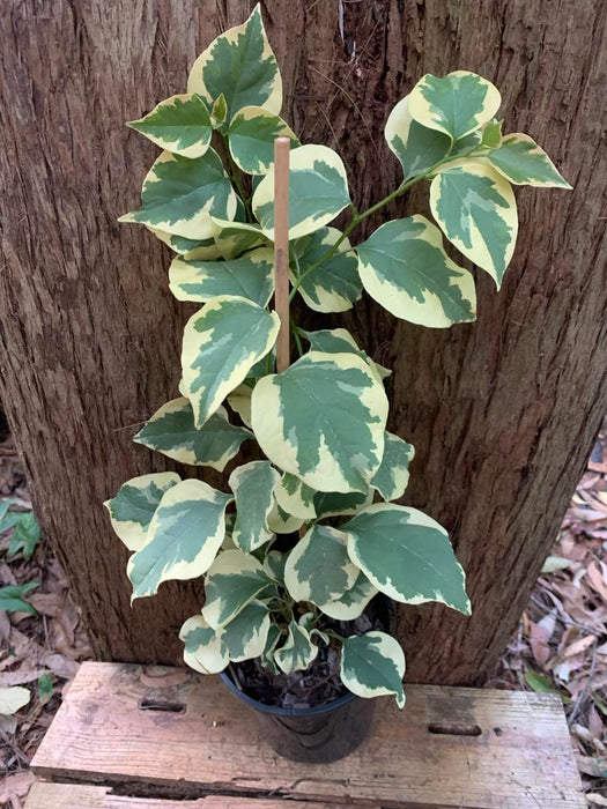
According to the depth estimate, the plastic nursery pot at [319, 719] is 76.2 cm from the camera.
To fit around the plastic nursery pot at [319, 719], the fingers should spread 13.7 cm.
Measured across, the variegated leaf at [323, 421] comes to 8.4 cm.
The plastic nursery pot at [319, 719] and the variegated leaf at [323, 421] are 35.8 cm apart.
